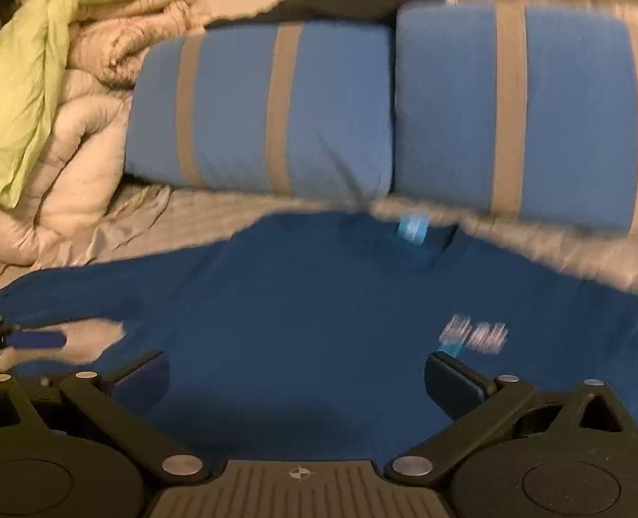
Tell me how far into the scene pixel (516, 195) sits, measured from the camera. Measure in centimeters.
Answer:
~50.3 cm
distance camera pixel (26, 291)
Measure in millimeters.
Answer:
~532 mm
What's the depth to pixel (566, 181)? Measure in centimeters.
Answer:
~45.5 cm
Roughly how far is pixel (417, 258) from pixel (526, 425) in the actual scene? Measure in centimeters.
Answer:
~41.9 cm
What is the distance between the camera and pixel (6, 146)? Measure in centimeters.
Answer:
~48.9 cm
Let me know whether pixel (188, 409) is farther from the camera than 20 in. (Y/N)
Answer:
N
